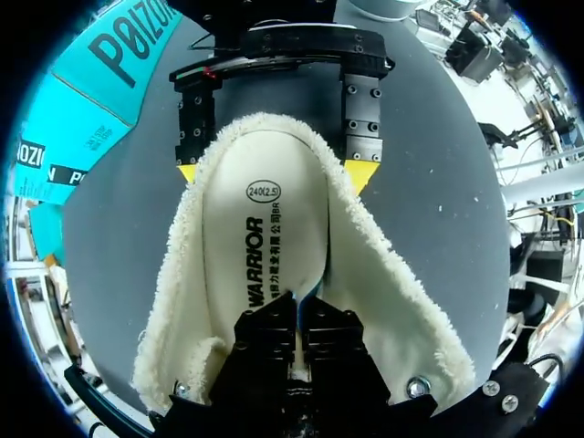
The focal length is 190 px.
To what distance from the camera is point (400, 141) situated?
0.127 meters

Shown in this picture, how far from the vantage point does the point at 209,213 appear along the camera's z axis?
0.089m

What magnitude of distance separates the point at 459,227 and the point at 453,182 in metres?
0.039

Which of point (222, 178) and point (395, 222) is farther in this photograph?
point (395, 222)

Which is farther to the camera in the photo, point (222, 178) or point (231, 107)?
point (231, 107)

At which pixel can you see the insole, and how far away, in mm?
[260, 228], 96 mm

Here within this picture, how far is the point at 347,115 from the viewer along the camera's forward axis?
0.274ft

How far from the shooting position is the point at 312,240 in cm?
9.5

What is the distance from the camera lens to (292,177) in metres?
0.090

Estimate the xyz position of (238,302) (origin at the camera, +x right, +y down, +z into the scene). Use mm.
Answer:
(-31, 43, 96)

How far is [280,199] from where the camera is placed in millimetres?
94

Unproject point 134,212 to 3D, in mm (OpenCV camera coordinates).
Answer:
(-147, -11, 131)

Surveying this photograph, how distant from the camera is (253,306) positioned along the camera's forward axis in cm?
9.8

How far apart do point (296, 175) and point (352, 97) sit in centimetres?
5.1

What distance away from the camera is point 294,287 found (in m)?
0.100

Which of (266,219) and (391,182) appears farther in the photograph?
(391,182)

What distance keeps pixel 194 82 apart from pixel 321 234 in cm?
11.2

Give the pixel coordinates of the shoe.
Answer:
[383, 302]

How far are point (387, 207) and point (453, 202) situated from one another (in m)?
0.069
